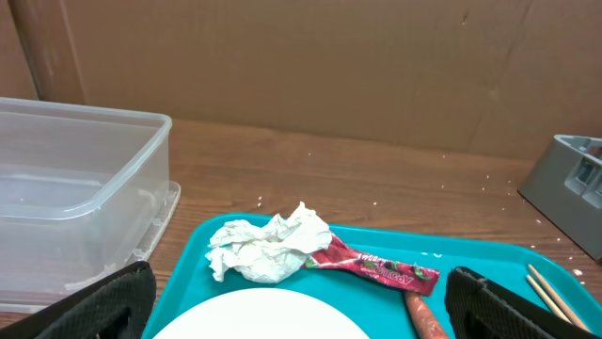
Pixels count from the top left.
[request] Is the gripper going to be short of the red wrapper near x=381, y=271 even after moving 30 cm in the direction it points?
[reply] nope
[request] In a straight line, how far is the crumpled napkin near x=268, y=247 from the fingertips (cm)?
[reply] approximately 18.7 cm
[request] The gripper must shift which way to line up with the red wrapper near x=381, y=271, left or right?
[reply] right
